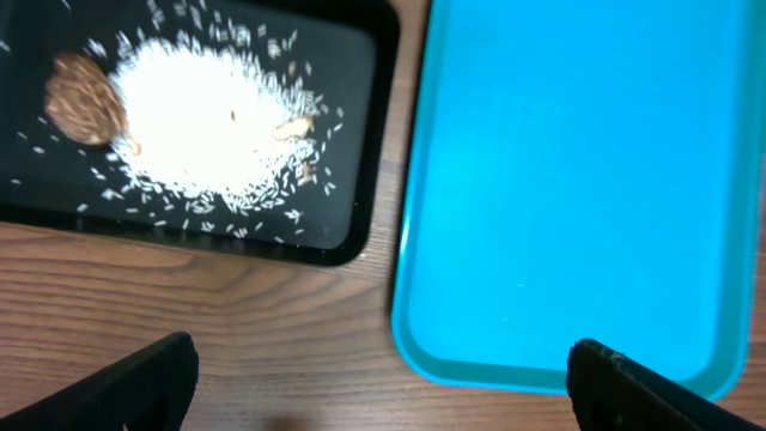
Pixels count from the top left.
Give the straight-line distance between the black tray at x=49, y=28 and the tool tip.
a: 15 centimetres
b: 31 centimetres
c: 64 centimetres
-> b
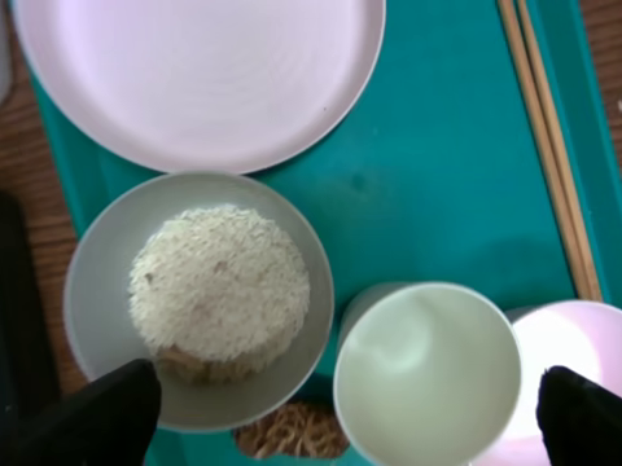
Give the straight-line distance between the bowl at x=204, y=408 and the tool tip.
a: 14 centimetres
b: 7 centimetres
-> a
